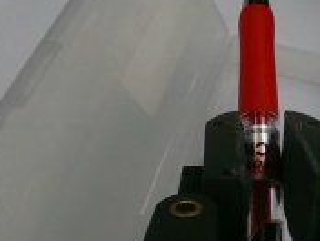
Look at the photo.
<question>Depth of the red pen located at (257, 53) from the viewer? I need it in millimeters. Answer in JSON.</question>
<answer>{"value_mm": 103}</answer>
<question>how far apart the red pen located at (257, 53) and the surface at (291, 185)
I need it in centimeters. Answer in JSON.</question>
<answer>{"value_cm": 3.8}</answer>
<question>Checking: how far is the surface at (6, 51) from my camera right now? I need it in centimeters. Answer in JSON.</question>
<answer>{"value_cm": 22.1}</answer>
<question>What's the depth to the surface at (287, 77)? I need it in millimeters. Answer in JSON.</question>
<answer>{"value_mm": 192}</answer>
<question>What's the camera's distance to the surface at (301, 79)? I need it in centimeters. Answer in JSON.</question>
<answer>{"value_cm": 19.0}</answer>
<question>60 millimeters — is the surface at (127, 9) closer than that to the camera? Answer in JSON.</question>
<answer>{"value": false}</answer>
